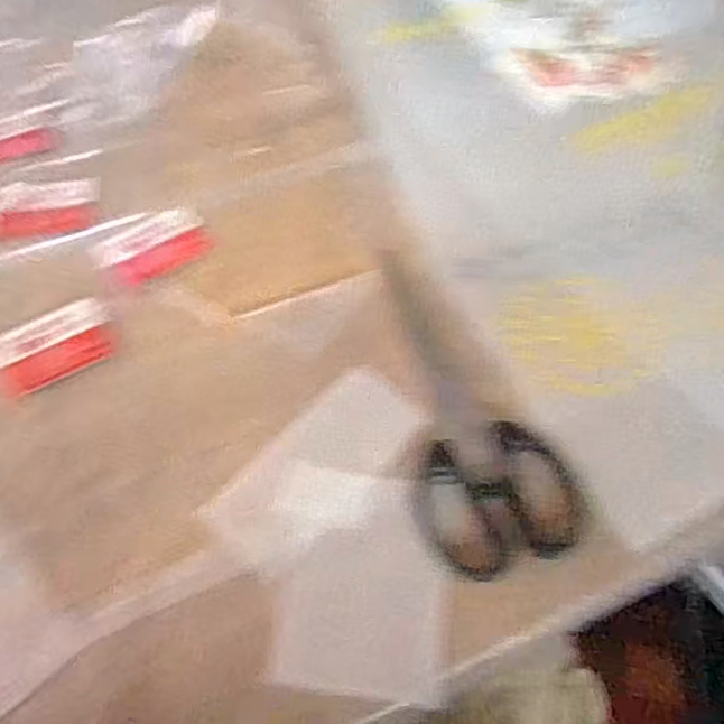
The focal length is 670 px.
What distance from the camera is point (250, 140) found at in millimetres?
415

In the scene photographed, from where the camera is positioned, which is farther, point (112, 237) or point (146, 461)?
point (112, 237)

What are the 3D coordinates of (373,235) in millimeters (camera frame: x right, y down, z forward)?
(7, -70, 376)

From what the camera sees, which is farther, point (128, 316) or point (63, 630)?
point (128, 316)

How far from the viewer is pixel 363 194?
1.274 feet

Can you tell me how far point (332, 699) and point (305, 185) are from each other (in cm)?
27.2

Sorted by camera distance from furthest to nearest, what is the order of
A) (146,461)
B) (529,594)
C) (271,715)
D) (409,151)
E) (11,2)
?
1. (11,2)
2. (409,151)
3. (146,461)
4. (529,594)
5. (271,715)

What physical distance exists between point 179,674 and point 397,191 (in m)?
0.27

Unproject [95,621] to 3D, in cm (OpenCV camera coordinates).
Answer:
(-10.7, 10.5, 27.2)

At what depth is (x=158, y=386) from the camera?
33.0 cm

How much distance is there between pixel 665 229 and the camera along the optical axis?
1.266 feet

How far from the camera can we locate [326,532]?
296 millimetres

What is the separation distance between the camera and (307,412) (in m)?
0.33

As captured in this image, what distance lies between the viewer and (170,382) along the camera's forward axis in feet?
1.08

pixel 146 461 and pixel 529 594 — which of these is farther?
pixel 146 461

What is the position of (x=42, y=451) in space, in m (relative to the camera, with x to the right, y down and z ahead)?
(-0.148, 0.041, 0.311)

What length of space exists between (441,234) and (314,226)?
71 millimetres

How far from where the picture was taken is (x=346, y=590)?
28.2 cm

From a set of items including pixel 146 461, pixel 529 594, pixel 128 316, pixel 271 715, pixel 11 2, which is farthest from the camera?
pixel 11 2

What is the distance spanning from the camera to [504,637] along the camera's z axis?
0.27 meters

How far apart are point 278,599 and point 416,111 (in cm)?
28.5

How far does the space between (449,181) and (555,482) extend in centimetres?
18.6

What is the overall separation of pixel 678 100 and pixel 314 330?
28.7cm
